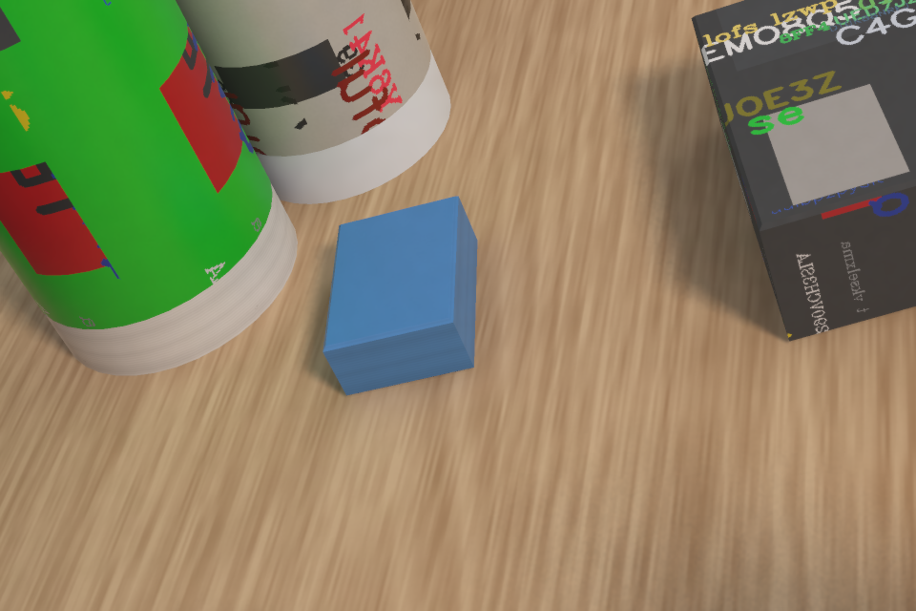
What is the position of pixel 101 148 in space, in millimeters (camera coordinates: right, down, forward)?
(-70, -31, 315)

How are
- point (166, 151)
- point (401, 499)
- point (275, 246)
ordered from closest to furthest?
1. point (401, 499)
2. point (166, 151)
3. point (275, 246)

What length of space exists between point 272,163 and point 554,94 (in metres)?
0.07

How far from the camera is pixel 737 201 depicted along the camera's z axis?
329 mm

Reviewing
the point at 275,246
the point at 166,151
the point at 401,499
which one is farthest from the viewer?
the point at 275,246

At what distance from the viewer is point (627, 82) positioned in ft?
1.22

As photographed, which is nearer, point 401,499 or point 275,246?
point 401,499

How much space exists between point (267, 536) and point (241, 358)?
0.176 feet

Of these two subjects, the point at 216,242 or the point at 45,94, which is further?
the point at 216,242

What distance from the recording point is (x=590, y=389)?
30.4 cm

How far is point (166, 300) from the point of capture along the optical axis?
339 mm

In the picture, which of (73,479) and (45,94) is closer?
(45,94)

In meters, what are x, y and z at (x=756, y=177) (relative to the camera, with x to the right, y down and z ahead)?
(0.054, -0.023, 0.287)

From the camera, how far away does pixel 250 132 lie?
369 millimetres

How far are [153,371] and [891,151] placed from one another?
0.544 feet

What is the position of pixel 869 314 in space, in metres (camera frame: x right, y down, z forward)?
(0.075, 0.002, 0.292)

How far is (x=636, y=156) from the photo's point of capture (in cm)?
35.1

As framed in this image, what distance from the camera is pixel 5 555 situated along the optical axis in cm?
32.5

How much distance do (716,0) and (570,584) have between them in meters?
0.17

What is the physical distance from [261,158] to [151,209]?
54 millimetres

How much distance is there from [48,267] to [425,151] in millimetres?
94

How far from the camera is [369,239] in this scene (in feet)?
1.10

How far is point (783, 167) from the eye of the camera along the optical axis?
0.29 meters
